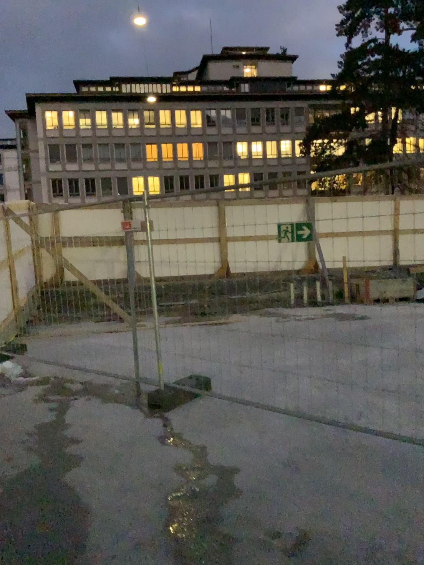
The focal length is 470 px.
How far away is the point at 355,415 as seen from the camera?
368cm

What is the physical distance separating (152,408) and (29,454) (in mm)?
1127

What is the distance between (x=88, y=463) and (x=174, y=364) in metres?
1.45

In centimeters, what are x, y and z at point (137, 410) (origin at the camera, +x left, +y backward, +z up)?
(66, -418, -120)

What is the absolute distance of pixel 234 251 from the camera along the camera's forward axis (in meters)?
3.85

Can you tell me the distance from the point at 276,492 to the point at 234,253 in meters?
1.83

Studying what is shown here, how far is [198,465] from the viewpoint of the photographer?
3.15m

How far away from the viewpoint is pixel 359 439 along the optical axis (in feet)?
11.3

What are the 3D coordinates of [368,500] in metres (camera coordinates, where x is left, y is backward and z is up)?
(-0.90, -2.66, -1.28)

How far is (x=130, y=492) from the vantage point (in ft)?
9.35

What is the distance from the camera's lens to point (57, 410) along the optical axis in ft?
13.9

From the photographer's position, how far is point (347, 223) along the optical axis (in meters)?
3.17

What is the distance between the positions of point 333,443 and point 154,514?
1441 millimetres

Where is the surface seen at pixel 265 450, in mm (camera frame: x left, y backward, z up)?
(-383, -3326, -1237)

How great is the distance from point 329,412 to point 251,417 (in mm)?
633

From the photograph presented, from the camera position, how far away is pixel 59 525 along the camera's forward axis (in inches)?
100

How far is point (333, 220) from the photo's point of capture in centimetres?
324
